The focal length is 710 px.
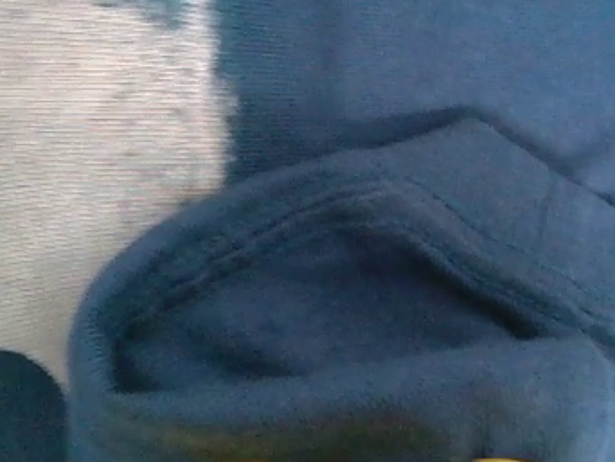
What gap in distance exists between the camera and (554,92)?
12.7 cm

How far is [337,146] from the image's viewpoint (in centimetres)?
11.4

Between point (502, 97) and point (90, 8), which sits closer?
point (90, 8)

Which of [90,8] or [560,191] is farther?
[560,191]

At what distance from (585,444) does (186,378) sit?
6.1 cm

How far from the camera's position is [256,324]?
0.338 ft

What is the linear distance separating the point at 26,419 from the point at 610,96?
11.6 cm

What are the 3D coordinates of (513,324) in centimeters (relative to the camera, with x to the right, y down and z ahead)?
(3.5, 1.6, 11.9)

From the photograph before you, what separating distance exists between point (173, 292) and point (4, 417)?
0.030m

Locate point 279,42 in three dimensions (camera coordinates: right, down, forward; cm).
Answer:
(-0.4, -2.8, 10.6)

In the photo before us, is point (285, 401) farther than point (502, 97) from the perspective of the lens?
No

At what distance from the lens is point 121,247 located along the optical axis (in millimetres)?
103

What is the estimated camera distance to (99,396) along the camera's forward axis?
88 millimetres

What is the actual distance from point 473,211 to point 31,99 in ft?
0.223

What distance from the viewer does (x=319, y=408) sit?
8.9cm

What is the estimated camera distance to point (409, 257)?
0.113m

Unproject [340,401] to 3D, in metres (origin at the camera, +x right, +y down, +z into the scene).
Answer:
(0.004, 0.022, 0.090)

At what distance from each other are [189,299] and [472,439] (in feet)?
0.143

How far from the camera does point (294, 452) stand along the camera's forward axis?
0.290 ft

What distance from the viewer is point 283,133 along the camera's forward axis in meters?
0.110
